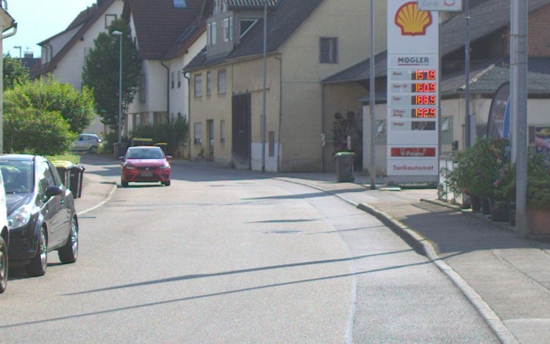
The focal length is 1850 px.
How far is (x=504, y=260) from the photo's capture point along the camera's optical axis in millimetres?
23824

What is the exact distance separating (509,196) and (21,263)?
43.4 ft

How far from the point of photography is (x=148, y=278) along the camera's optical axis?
21.9 m

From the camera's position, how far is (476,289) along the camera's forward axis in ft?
64.1

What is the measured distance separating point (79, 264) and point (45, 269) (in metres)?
2.69

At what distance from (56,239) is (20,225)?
262 centimetres

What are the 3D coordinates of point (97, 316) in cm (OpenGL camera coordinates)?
(-164, -133, -1706)

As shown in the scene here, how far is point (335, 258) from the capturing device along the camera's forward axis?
25721mm

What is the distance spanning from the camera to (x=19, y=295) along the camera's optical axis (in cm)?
1965

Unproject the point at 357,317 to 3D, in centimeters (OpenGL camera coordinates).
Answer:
(75, -131, -1685)

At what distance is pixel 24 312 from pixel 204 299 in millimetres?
2142

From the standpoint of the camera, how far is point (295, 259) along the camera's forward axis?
25.6 meters

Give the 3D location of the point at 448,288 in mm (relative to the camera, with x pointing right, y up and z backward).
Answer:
(1843, -1231, -19822)

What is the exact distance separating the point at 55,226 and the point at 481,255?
615 centimetres

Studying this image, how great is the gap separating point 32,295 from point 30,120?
46.6 meters

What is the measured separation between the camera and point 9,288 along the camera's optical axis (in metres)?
19.5

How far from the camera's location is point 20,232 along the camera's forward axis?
783 inches

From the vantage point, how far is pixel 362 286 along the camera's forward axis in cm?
2042
